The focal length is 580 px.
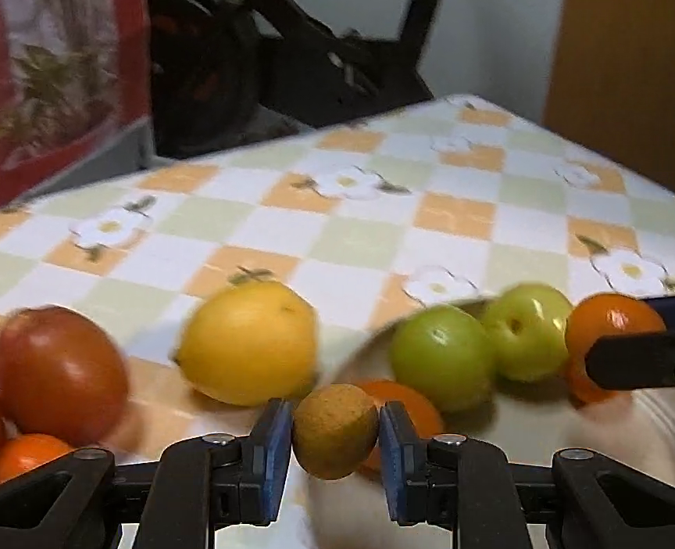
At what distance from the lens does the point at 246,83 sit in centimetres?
131.6

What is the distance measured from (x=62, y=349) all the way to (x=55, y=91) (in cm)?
98.0

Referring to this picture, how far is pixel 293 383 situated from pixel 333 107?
1143 mm

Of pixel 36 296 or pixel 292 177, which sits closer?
pixel 36 296

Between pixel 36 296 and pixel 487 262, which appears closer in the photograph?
pixel 36 296

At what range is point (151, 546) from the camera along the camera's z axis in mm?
67

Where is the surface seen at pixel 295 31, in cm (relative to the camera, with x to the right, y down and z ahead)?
(-9.1, -53.3, 120.8)

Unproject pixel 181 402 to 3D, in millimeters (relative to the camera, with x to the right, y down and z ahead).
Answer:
(-75, 62, 270)

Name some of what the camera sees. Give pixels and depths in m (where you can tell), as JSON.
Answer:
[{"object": "lemon", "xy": [250, 342], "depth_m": 0.239}, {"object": "exercise bike", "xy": [276, 8], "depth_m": 1.193}, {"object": "small brownish-yellow fruit", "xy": [336, 432], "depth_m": 0.150}, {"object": "green fruits", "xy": [445, 361], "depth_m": 0.240}, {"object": "small orange fruit", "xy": [31, 455]}]

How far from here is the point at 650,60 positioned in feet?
2.372

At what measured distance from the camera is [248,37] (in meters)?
1.249

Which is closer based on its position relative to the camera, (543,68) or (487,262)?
(487,262)

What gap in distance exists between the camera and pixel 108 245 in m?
0.376

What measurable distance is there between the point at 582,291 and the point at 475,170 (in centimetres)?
16.7

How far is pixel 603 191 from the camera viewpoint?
45.4cm

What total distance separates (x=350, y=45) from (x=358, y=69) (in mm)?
214

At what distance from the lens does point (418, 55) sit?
3.796 feet

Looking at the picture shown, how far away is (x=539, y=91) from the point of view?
4.531ft
